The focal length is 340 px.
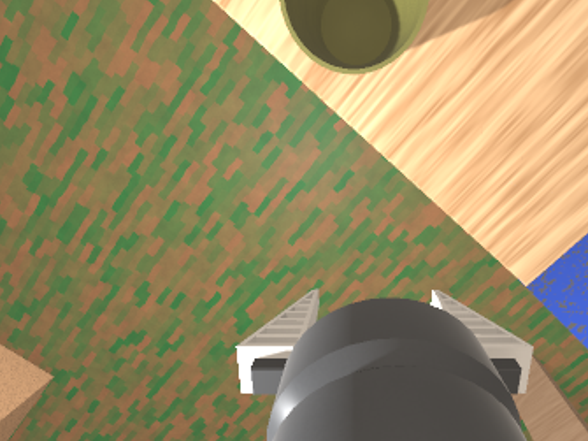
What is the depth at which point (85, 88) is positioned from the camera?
1263mm

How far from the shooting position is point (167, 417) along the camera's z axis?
63.41 inches

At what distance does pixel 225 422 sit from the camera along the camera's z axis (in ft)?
5.129

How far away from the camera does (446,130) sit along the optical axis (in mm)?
281

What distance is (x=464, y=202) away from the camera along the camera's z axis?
29.3 centimetres

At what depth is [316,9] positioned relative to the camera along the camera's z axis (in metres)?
0.264

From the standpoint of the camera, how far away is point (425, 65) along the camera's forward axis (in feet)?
0.891

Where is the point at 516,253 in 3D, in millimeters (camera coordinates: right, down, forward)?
(216, 31, 295)

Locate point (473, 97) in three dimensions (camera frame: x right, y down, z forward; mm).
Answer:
(153, -104, 270)

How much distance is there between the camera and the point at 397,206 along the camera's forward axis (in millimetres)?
1152

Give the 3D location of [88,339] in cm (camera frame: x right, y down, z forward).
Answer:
(-80.5, 48.8, 156.1)

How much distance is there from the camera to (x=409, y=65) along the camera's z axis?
0.274 meters
